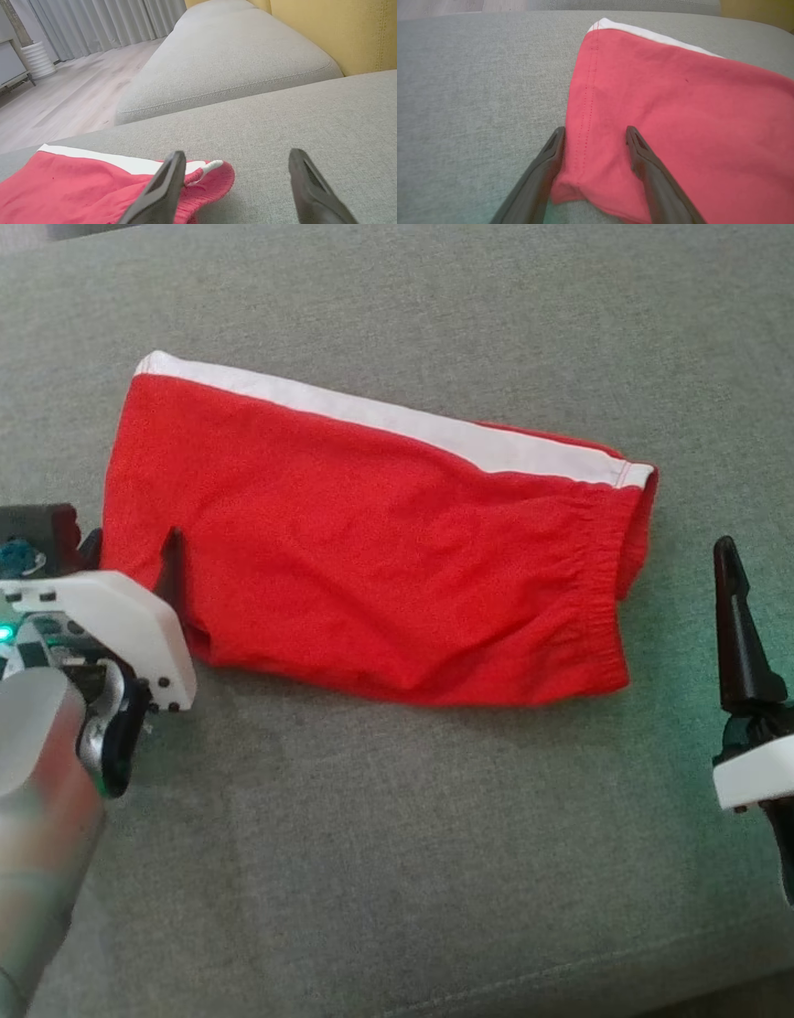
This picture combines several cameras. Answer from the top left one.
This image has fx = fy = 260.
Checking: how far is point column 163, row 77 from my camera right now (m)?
~0.669 m

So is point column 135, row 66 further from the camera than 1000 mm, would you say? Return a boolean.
true

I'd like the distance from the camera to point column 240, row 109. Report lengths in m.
~0.367 m

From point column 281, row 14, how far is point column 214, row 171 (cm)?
~116.0 cm

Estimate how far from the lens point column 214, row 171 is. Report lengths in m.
~0.197 m

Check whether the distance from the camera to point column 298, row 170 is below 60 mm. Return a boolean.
false

